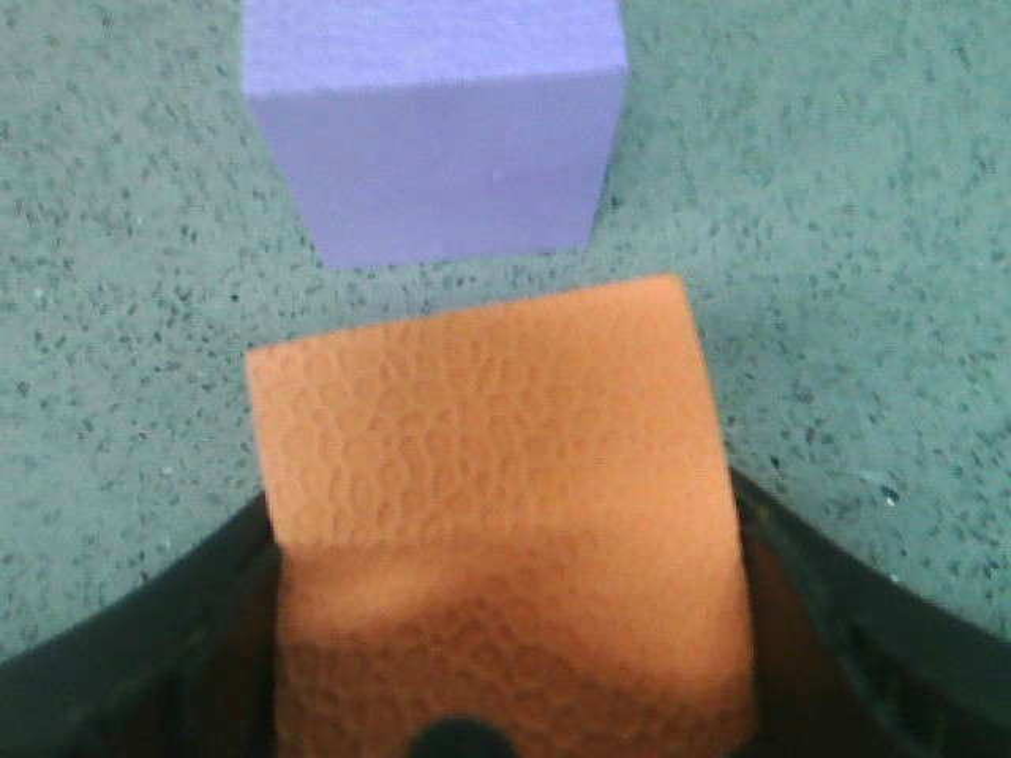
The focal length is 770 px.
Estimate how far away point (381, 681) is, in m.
0.087
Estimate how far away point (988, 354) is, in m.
0.166
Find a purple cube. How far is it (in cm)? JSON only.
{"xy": [436, 130], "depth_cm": 12.6}
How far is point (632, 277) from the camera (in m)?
0.172
